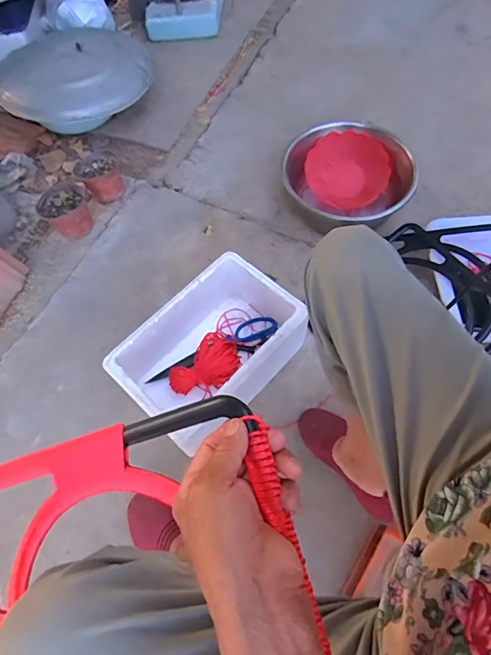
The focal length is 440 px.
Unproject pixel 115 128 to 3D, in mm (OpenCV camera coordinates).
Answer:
(-409, -640, 1363)

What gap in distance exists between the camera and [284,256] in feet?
3.540

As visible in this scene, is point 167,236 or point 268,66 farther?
point 268,66

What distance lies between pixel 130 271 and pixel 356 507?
721mm

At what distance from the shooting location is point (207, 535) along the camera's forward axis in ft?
0.829

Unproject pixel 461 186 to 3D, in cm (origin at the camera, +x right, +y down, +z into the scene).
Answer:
(57.2, -37.6, 111.0)

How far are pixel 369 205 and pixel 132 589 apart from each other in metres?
0.981

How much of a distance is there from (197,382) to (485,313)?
23.38 inches

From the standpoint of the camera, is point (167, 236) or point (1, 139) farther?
point (1, 139)

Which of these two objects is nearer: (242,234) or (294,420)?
(294,420)

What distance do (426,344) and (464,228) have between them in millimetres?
572

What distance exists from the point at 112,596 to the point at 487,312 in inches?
31.48

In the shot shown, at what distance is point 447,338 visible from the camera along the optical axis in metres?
0.467

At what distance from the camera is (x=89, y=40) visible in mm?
1288

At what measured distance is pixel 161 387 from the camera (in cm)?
90.4

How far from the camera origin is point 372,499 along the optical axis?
0.704 m

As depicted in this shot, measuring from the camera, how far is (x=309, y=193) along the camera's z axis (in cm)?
114.2

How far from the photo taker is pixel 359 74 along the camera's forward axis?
4.357ft

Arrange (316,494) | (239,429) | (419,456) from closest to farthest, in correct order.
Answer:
(239,429), (419,456), (316,494)

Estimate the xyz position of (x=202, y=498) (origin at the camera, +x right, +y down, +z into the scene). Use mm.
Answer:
(-24, 98, 263)

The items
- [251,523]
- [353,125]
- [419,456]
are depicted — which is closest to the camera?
[251,523]

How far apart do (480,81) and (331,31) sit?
0.508 metres

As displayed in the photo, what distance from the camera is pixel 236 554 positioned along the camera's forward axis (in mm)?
248
